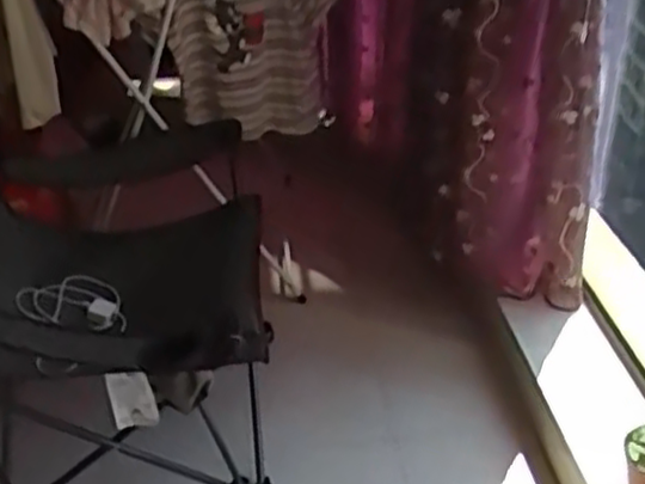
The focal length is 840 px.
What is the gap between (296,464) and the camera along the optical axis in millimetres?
1699

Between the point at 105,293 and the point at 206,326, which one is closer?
the point at 206,326

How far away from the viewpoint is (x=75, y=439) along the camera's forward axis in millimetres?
1445

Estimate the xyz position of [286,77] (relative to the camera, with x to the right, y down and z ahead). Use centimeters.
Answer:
(-8.7, -39.0, 199.6)

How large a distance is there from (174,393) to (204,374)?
53 millimetres

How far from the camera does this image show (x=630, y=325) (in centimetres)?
177.3

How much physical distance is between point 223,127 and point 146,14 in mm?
297

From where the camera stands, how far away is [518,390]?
1697mm

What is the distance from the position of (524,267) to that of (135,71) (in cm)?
95.7

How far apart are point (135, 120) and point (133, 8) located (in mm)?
411

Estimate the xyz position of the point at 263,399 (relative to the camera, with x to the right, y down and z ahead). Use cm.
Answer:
(-13.0, 34.6, 184.7)

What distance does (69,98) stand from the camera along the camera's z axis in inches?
90.41

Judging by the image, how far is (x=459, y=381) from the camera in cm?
184.2

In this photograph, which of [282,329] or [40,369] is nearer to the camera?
[40,369]

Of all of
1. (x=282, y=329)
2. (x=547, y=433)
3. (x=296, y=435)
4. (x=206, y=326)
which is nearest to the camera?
(x=206, y=326)

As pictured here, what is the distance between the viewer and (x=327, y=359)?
1973 millimetres

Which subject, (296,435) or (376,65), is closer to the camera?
(296,435)

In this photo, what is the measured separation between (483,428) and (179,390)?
72.6 cm

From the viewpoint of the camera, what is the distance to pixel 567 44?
1587 millimetres

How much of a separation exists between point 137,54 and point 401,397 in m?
0.949

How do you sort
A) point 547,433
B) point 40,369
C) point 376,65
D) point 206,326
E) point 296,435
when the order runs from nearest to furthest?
point 206,326 → point 40,369 → point 547,433 → point 296,435 → point 376,65

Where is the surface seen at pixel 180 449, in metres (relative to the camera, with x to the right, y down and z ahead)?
(-0.251, 0.369, 1.489)

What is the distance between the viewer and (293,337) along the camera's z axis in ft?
6.767
